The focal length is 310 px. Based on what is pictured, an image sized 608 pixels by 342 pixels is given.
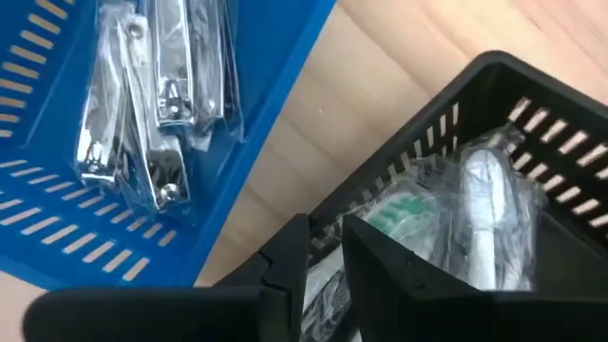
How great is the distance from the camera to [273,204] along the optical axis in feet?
0.493

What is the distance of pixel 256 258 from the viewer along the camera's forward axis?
0.231 feet

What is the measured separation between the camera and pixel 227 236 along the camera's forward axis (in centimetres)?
15.1

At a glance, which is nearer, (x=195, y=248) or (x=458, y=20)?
(x=195, y=248)

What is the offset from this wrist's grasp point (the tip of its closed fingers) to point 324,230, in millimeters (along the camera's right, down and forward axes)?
(-2, 2, 3)

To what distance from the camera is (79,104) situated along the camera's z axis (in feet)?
0.453

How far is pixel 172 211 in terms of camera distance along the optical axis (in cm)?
13.8

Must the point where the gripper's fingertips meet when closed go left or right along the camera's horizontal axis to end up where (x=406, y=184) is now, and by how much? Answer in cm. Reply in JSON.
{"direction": "right", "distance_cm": 3.1}

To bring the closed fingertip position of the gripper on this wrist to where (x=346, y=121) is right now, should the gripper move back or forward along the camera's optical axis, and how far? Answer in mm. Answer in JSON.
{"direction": "forward", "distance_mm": 39}

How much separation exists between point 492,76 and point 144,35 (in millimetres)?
138

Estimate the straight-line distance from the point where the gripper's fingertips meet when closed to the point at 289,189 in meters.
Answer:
0.045

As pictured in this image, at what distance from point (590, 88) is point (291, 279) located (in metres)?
0.187

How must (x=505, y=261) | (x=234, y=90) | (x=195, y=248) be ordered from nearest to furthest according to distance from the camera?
(x=195, y=248)
(x=505, y=261)
(x=234, y=90)

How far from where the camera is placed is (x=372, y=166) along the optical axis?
0.109m

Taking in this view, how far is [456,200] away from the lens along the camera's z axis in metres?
0.118

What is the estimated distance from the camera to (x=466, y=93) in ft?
0.375

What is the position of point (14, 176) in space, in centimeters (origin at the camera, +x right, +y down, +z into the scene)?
(-11.4, 0.1, 12.1)

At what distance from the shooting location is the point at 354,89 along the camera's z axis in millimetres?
148

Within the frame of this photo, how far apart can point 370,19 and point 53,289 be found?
0.530 feet

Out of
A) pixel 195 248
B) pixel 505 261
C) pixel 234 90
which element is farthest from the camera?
pixel 234 90

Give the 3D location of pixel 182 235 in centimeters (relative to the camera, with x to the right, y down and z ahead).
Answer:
(-5.1, 2.7, 13.3)

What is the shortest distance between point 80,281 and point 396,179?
115 millimetres

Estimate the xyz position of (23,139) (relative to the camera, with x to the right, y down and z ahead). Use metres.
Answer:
(-0.123, -0.015, 0.135)

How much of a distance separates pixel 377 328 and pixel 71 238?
0.104 metres

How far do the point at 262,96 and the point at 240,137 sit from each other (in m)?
0.022

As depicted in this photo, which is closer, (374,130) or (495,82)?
(495,82)

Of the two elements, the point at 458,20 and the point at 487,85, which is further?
the point at 458,20
